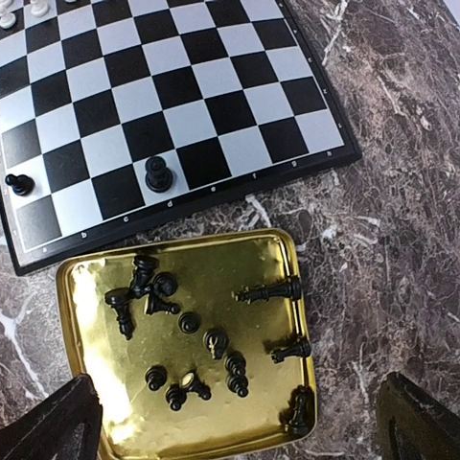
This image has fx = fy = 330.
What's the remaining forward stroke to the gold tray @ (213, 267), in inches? 5.5 in.
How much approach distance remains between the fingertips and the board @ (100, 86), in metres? 0.178 m.
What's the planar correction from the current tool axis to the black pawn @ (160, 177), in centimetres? Left by 5.0 cm, up by 3.0 cm.
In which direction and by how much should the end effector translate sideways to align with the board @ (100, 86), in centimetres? Left by 10.4 cm.
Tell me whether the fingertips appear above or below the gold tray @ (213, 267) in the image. Below.
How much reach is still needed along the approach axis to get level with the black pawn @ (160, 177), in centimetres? 13.5 cm.
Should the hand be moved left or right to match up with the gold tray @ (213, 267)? Left.
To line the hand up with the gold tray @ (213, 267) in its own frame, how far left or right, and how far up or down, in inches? Left by 0.7 in, down by 1.5 in.
